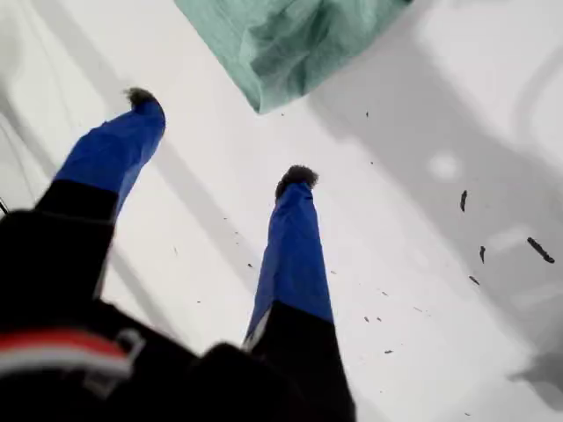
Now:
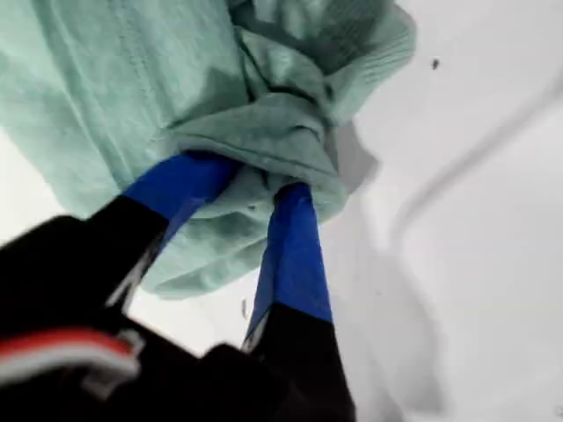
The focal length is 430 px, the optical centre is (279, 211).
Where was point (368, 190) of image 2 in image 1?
out of view
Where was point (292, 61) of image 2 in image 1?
out of view
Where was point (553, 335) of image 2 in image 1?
out of view
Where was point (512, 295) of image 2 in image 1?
out of view
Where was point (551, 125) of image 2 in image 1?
out of view
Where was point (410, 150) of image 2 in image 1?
out of view
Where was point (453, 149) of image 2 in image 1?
out of view
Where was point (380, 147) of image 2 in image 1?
out of view
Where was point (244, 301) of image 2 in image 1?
[476, 203]
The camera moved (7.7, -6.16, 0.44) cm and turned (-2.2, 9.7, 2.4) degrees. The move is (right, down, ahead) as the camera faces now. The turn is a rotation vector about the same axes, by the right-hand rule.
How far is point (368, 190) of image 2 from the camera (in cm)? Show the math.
Same point in image 1: out of view, so can't triangulate
Depth ≈ 16.6 cm
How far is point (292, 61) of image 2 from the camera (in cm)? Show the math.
Same point in image 1: out of view, so can't triangulate
Depth ≈ 13.2 cm
